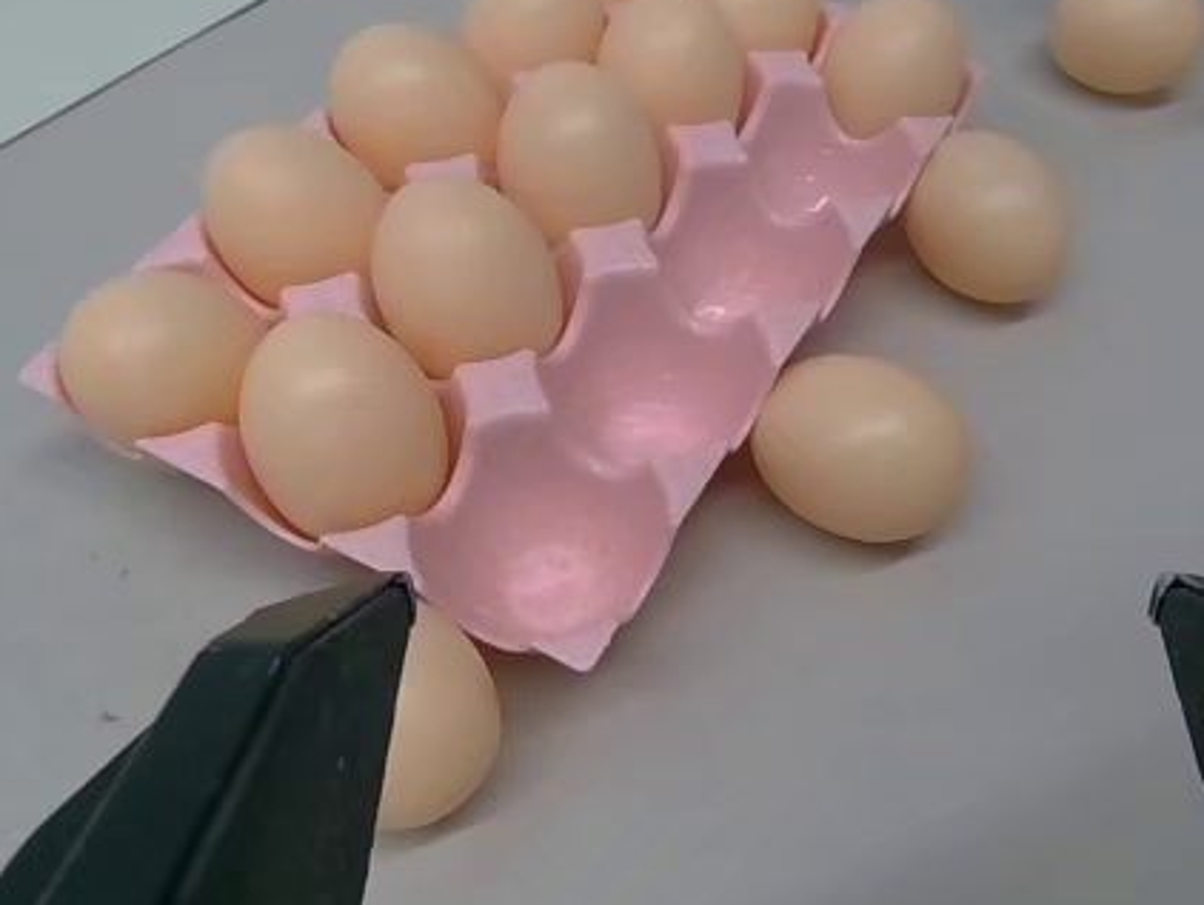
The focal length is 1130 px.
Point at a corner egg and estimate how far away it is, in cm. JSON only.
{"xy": [289, 201], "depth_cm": 23.8}
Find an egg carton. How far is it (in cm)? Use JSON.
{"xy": [594, 438], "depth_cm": 24.0}
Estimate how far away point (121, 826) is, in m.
0.06
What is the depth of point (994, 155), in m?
0.28
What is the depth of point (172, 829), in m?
0.06
